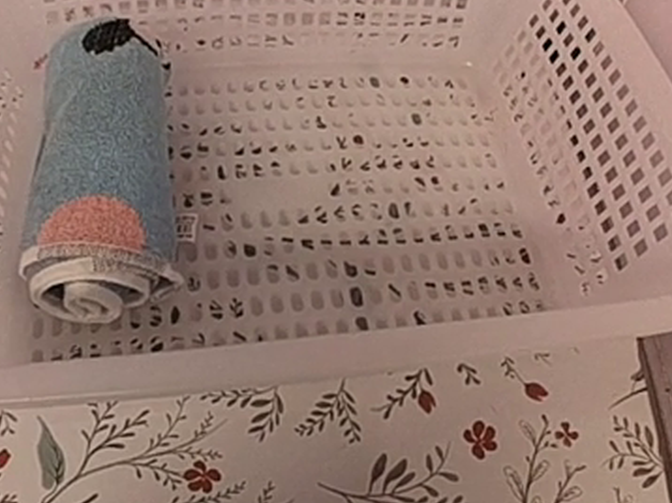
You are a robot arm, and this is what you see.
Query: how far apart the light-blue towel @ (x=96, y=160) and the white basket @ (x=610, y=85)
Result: About 24.5 centimeters
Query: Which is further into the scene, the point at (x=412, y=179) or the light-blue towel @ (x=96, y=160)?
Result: The point at (x=412, y=179)
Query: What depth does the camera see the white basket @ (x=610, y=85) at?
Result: About 29.5 centimeters
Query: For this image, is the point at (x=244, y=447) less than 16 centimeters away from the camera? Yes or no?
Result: No
